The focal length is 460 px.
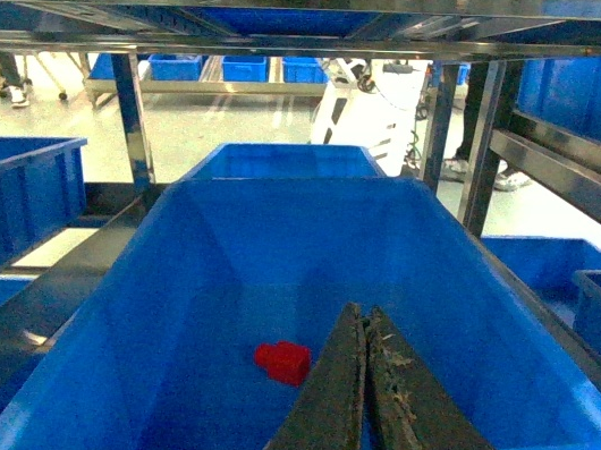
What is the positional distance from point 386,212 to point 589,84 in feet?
1.424

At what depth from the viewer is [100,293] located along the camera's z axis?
35.4cm

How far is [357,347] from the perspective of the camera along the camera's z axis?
84 mm

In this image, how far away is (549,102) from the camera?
0.829 metres

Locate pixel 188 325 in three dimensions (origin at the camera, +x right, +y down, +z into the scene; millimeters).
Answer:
(-138, 125, 567)

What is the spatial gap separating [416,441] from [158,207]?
0.486 metres

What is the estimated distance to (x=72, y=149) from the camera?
0.994m

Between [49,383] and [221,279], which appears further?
[221,279]

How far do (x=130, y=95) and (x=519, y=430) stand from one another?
0.904m

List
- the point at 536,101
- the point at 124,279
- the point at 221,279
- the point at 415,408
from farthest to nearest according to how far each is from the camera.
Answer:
the point at 536,101 → the point at 221,279 → the point at 124,279 → the point at 415,408

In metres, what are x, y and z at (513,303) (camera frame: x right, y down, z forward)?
(0.160, 0.059, 0.338)

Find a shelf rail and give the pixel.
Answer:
(284, 40)

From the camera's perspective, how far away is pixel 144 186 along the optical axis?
1058mm

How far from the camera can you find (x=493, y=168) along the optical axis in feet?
3.154

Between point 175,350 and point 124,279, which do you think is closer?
point 124,279

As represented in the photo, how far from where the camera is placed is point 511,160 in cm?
87.0

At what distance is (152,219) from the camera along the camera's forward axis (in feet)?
1.578

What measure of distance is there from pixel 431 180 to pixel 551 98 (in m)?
0.295

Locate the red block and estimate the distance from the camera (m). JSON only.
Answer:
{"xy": [284, 361], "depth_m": 0.481}
